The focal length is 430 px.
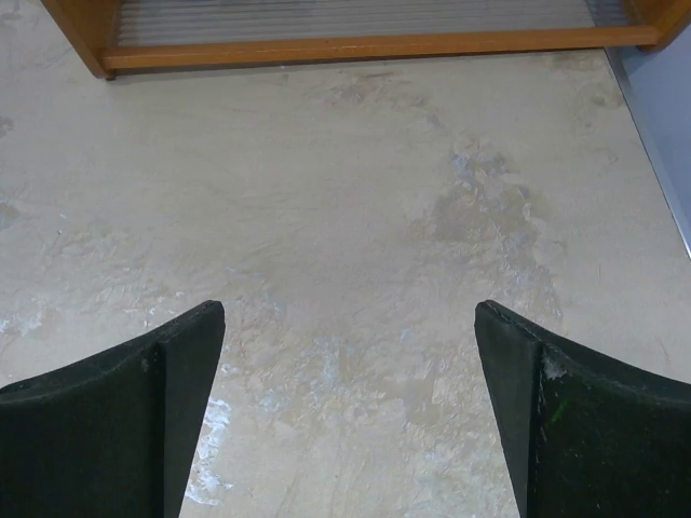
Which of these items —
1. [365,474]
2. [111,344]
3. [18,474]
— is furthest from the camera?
[111,344]

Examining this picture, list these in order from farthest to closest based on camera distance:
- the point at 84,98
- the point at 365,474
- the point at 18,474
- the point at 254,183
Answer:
the point at 84,98 > the point at 254,183 > the point at 365,474 > the point at 18,474

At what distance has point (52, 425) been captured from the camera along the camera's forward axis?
0.212ft

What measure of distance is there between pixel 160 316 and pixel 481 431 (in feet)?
0.724

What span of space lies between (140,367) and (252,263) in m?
0.209

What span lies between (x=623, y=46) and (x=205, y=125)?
1.268 ft

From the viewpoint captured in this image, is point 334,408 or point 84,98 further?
point 84,98

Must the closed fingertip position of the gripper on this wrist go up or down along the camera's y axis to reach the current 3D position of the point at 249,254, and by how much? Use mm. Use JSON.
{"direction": "up", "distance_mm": 23}

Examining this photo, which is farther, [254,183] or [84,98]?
[84,98]

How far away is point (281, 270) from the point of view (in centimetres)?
29.6

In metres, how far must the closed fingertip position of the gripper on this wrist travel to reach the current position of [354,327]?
0.136

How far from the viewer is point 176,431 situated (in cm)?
10.9

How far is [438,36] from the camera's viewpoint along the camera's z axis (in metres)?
0.360

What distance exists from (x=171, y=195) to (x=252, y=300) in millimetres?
104

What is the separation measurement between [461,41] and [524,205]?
154 millimetres

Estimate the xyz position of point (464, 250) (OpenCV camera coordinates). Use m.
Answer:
(0.080, -0.010, 0.304)

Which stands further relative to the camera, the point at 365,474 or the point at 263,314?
the point at 263,314

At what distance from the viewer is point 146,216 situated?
0.308 m

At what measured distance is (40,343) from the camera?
0.902 feet

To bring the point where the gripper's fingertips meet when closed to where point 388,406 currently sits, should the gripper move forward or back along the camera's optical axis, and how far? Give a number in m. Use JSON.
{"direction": "forward", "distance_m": 0.117}

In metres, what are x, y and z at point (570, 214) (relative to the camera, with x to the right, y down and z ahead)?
(0.164, -0.038, 0.316)

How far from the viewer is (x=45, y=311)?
28.2cm

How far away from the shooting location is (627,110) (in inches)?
13.87

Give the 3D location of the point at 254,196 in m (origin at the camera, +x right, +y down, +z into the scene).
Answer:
(-0.073, -0.050, 0.316)

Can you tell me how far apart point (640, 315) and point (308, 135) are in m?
0.276

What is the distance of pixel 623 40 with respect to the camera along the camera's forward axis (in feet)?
1.204

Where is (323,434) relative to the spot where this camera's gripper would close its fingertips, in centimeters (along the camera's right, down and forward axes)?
(-1.7, 8.9, 11.0)
